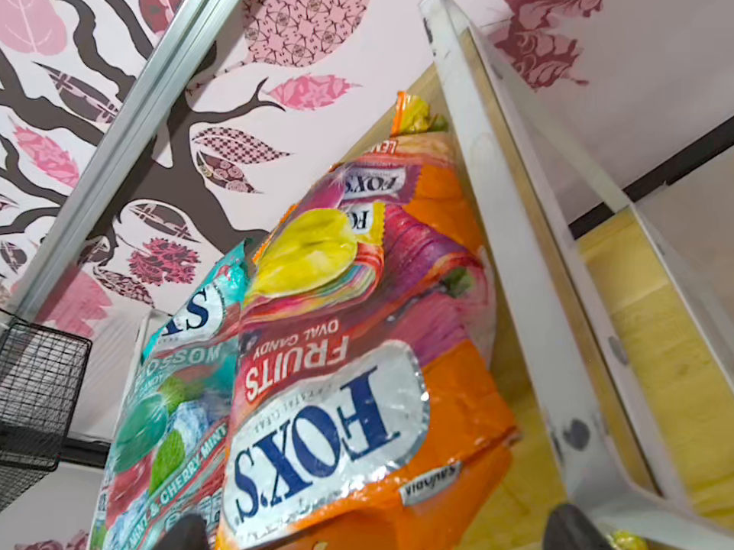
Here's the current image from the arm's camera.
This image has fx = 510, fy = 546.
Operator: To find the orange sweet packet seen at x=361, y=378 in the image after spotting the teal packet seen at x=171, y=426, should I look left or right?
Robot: Right.
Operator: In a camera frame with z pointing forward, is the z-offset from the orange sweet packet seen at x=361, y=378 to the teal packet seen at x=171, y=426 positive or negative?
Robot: Positive.
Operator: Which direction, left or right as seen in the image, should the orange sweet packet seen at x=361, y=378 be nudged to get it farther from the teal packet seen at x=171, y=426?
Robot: Right.
